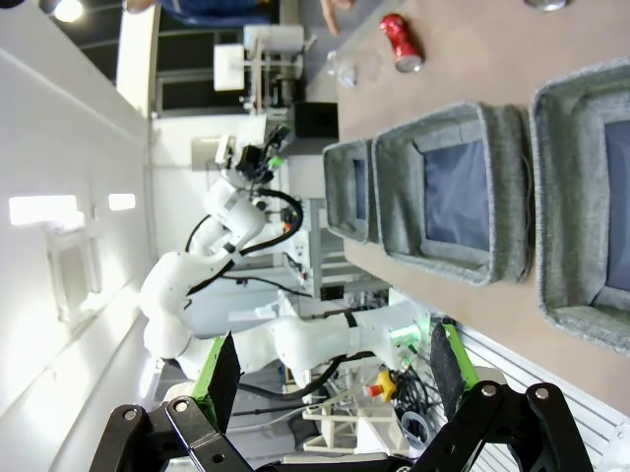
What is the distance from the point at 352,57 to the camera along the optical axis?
0.882m

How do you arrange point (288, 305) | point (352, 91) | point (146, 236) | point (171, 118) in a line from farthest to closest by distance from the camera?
point (171, 118) → point (146, 236) → point (288, 305) → point (352, 91)

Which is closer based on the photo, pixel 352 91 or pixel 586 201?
pixel 586 201

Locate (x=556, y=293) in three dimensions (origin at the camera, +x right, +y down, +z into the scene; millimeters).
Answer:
(234, 47, 291)

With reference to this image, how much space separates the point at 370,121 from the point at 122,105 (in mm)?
4270

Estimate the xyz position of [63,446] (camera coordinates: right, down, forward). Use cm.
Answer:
(-171.7, 138.6, 174.9)

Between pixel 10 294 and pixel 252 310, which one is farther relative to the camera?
pixel 252 310

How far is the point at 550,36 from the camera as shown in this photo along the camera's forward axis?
300 millimetres

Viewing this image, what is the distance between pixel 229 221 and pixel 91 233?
2747mm

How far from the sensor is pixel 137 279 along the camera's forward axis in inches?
169.59

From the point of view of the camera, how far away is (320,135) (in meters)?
2.394

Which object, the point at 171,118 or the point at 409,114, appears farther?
the point at 171,118

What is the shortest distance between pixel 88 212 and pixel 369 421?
306.5cm

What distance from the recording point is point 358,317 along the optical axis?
37.71 inches

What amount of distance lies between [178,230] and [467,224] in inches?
223.97

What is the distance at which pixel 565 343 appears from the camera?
1.101 feet

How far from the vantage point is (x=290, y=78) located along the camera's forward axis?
16.943ft

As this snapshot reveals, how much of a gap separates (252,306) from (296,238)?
969 mm

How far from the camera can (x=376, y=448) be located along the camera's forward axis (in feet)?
3.381

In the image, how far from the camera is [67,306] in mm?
2315

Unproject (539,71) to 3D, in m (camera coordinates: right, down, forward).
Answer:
(0.268, -0.206, 0.332)

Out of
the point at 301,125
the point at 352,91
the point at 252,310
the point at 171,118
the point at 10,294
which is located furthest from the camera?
the point at 171,118

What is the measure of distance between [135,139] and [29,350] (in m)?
3.682
